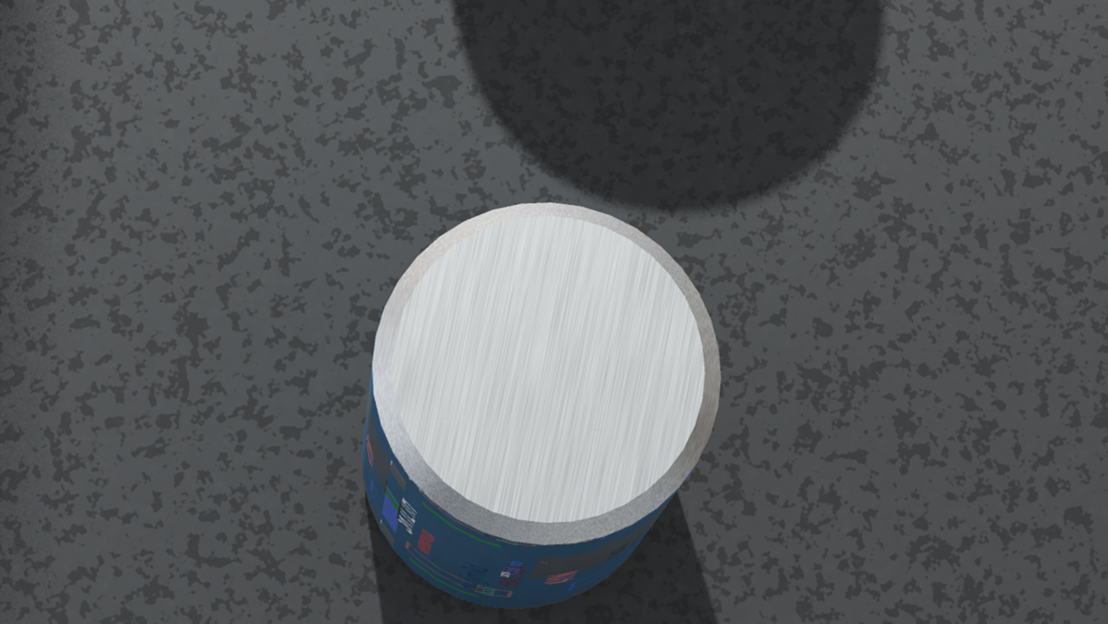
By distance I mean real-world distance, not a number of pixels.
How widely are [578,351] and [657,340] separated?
17 millimetres

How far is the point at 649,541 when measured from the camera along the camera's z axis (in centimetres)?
73.7

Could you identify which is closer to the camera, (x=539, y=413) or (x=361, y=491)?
(x=539, y=413)

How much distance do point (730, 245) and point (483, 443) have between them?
0.15m

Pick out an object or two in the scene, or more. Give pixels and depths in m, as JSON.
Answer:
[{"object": "can", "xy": [535, 402], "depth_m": 0.630}]

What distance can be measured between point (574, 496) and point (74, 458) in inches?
6.26

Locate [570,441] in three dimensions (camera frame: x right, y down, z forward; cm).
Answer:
(0.3, 2.7, 62.9)

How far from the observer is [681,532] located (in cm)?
73.8

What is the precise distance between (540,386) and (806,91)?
16.8cm

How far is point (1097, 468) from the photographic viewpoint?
0.75 m

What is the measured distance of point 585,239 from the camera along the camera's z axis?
2.097 ft

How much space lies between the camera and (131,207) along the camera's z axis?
0.74m

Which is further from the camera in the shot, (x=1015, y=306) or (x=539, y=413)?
(x=1015, y=306)

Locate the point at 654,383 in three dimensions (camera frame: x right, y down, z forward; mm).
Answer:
(21, 15, 633)

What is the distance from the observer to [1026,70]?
30.45 inches

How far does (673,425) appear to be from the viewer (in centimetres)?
63.1

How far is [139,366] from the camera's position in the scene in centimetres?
73.6
